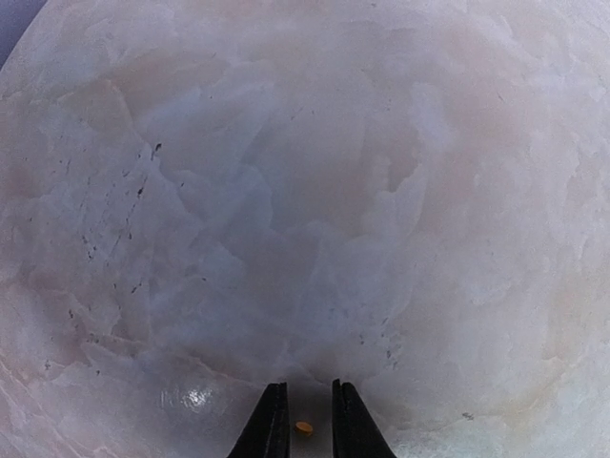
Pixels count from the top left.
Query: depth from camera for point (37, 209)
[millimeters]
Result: It's 102 mm away.
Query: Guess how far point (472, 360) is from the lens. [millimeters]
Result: Point (472, 360) sits about 96 mm away.
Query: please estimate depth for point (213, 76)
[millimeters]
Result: The camera is 105 mm from point (213, 76).
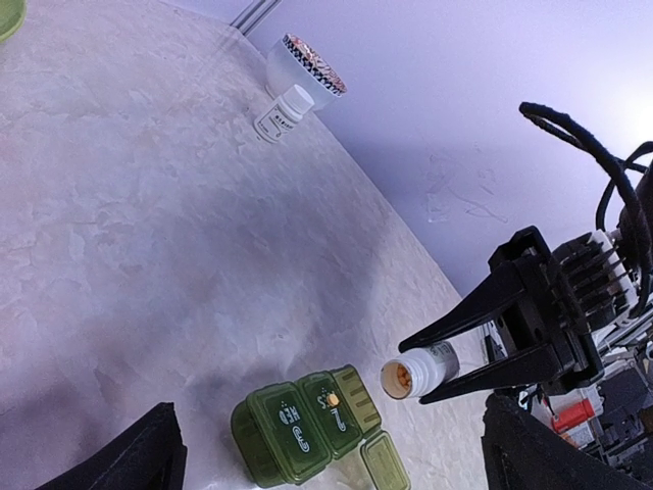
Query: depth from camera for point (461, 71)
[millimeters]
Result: It's 568 mm away.
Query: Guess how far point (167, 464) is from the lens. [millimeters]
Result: Point (167, 464) sits about 84 mm away.
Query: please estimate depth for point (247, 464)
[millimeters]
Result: The camera is 125 mm from point (247, 464).
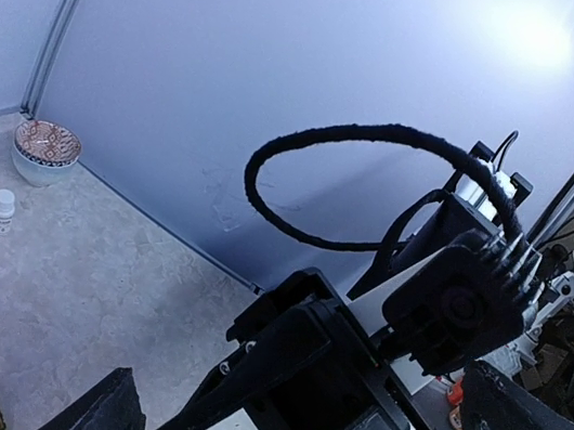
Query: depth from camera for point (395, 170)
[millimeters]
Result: It's 642 mm away.
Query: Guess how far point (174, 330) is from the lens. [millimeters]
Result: Point (174, 330) sits about 505 mm away.
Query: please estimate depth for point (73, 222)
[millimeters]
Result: The camera is 539 mm from point (73, 222).
